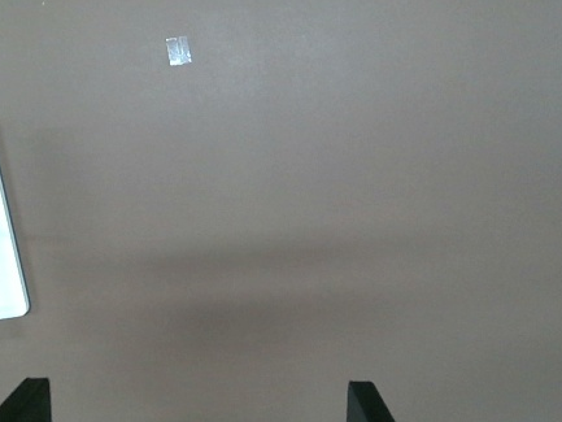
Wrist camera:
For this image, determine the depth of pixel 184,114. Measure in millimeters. The camera is 564 mm from pixel 184,114.
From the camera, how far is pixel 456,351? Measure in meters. Close to 0.626 m.
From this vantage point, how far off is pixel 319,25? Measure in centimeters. I'd say 55.8 cm.
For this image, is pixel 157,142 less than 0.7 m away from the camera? yes
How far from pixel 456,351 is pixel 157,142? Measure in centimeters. About 43.2 cm.
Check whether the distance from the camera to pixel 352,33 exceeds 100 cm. no
